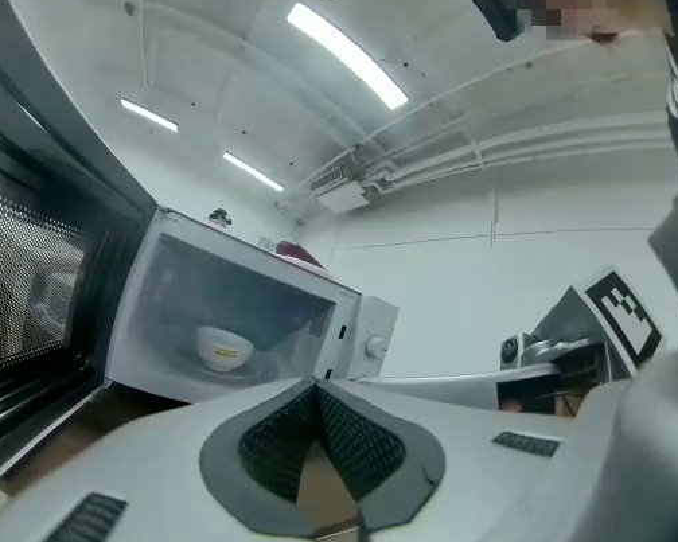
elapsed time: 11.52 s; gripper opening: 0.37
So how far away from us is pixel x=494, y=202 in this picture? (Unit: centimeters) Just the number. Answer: 186
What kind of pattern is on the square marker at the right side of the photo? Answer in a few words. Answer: Black and white blocky squares
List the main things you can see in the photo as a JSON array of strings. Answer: ["microwave", "bowl", "turntable", "knob", "ceiling lights", "pipes", "gripper", "black and white marker"]
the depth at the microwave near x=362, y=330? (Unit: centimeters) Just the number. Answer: 33
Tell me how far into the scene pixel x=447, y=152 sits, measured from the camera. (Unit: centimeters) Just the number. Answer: 185
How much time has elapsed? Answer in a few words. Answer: 11.52 s
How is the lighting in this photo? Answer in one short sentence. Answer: The room is evenly lit by bright ceiling lights.
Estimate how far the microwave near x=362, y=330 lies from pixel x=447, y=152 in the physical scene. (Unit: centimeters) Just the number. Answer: 230
